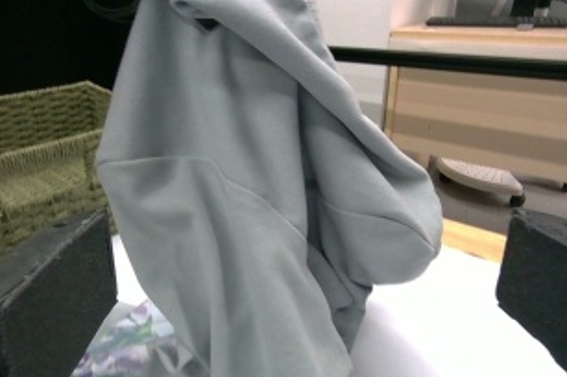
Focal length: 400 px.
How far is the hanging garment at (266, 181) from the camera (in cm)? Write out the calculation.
Real span ≈ 13.9 cm
Edge pixels: (129, 255), (374, 124)
Span in the image = sqrt((374 - 129)^2 + (255 - 124)^2) = 278 px
Distance from the camera = focal length * real span / span in the image = 400 * 13.9 / 278 = 20.0 cm
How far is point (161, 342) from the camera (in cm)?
29.4
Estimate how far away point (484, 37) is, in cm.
115.9
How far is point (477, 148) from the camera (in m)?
1.347
